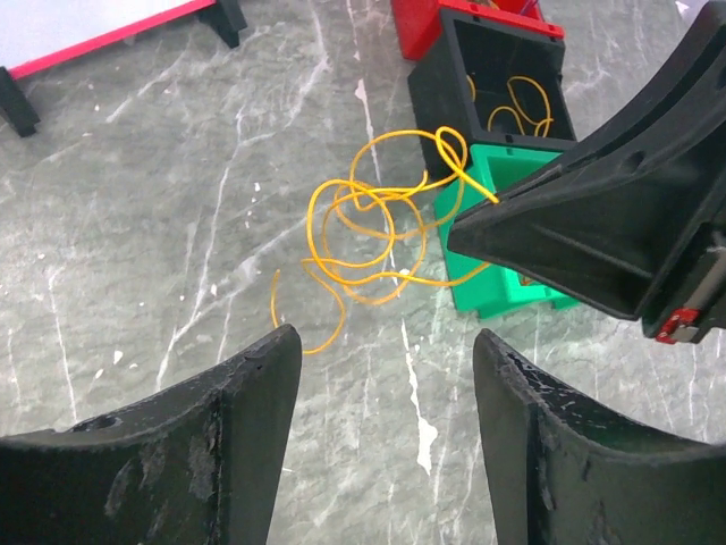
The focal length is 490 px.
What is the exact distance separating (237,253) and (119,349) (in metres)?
0.09

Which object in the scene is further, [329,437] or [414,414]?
[414,414]

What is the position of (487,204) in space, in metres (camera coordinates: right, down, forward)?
(0.051, -0.027, 0.195)

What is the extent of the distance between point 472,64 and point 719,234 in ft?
1.15

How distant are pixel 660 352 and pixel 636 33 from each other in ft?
1.51

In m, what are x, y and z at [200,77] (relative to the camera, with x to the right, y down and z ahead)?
(-0.118, -0.142, 0.368)

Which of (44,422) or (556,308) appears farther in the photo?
(556,308)

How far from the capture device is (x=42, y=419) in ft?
0.90

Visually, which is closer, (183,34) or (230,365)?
(230,365)

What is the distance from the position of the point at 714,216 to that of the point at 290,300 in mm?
263

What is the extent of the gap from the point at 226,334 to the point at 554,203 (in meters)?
0.23

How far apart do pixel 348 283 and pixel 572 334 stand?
0.23 m

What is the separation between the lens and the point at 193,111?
35.9 centimetres

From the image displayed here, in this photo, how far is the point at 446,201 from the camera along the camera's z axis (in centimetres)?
40.1

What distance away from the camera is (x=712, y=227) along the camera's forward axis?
14.1 centimetres

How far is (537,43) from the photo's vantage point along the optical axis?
0.43 metres

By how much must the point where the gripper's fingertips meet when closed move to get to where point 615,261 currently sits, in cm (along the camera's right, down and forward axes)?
(8.5, -2.2, 2.1)

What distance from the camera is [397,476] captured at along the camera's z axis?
342 millimetres

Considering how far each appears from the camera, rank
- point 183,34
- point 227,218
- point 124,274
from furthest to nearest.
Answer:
point 183,34
point 227,218
point 124,274

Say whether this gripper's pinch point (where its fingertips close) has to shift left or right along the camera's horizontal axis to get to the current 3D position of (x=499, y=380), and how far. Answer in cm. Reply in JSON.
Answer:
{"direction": "right", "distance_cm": 2.3}

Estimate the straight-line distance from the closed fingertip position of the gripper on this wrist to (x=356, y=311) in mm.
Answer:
216

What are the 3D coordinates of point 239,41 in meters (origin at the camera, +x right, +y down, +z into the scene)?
(-0.091, -0.172, 0.374)

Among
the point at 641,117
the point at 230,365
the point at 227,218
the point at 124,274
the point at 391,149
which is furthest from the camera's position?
the point at 391,149

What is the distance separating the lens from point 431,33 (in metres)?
0.42

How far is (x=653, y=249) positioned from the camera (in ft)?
0.53

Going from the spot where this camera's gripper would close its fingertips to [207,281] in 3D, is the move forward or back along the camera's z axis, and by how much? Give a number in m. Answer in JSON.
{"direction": "forward", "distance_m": 0.180}

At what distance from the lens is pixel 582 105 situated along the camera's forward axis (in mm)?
555
